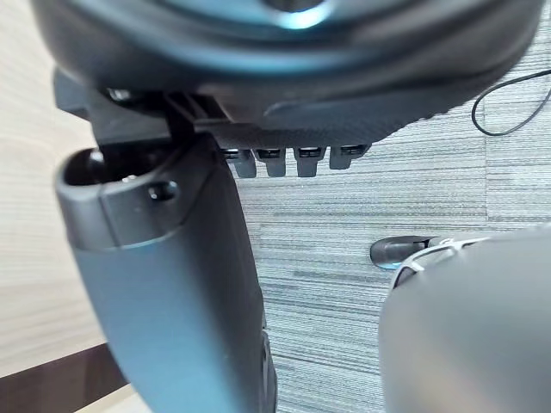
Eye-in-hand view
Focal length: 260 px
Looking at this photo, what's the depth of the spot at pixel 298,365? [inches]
The range from the camera to the spot at pixel 298,365 is 24.2 in.
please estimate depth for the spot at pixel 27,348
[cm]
The camera sees the spot at pixel 27,348 at a depth of 28.5 cm.
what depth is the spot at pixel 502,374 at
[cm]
Relative to the camera, the spot at pixel 502,374 sits at a depth of 13.8 cm.
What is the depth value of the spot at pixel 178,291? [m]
The z-distance from the camera to the spot at pixel 178,291 is 0.055 m.
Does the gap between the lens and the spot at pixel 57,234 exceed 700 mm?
no
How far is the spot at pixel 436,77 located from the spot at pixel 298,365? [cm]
The direct distance between the spot at pixel 436,77 and the spot at pixel 298,365 works out to 68.8 cm.
